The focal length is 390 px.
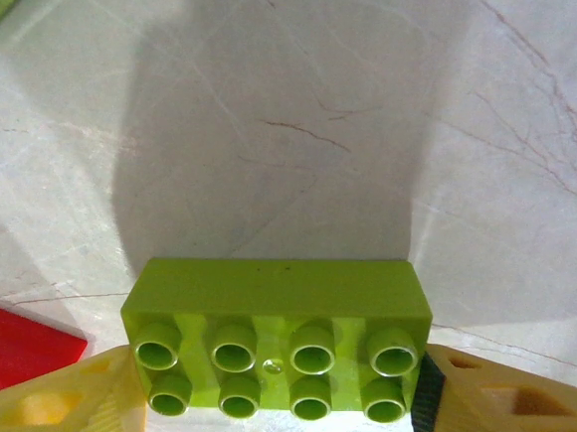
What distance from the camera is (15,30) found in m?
0.07

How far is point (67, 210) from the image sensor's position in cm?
8.8

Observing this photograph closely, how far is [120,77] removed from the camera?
74 millimetres

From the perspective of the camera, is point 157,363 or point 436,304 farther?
point 436,304

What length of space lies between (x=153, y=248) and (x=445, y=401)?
0.236ft

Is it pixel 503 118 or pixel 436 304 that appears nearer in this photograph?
pixel 503 118

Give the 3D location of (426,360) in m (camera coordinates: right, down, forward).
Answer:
(0.030, 0.032, 0.085)

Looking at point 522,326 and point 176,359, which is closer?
point 176,359

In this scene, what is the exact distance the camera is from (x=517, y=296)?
0.324ft

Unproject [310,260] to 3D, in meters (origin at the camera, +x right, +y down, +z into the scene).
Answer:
(0.005, 0.011, 0.093)

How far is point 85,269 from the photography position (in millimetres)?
96

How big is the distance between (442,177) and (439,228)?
0.01 meters

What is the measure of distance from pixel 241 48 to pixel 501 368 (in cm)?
7.9

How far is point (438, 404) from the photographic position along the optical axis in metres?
0.08

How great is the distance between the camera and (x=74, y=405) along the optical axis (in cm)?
6.7

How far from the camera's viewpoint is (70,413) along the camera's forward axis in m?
0.06
